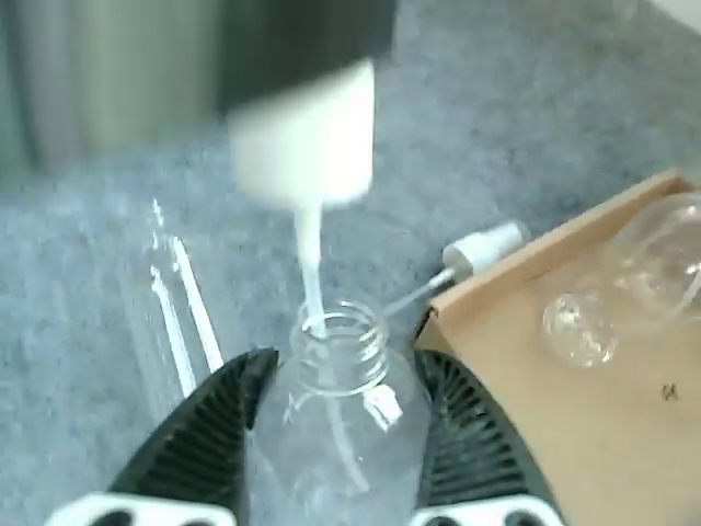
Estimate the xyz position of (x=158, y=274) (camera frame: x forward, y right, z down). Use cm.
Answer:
(23.5, -9.7, 0.5)

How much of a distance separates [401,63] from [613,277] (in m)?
0.18

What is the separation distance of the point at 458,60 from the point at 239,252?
192 millimetres

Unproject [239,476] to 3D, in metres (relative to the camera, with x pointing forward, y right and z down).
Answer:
(0.084, -0.021, 0.036)

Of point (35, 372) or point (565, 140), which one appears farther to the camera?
point (565, 140)

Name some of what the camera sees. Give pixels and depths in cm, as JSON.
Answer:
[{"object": "open bottle", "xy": [330, 439], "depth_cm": 9.9}]

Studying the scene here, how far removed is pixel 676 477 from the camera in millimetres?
212

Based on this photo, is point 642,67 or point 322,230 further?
point 642,67

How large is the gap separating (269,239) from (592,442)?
0.574 ft

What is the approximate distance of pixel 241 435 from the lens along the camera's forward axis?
0.09 metres

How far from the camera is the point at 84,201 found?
25.0 centimetres

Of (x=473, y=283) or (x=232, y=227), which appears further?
(x=232, y=227)

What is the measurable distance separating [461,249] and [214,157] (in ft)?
0.47

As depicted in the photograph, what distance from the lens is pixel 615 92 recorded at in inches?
12.61

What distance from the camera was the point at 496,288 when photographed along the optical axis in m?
0.22

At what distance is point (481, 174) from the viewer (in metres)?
0.28

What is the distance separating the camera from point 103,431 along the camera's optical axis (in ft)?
0.66

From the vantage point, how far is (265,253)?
24.5 centimetres
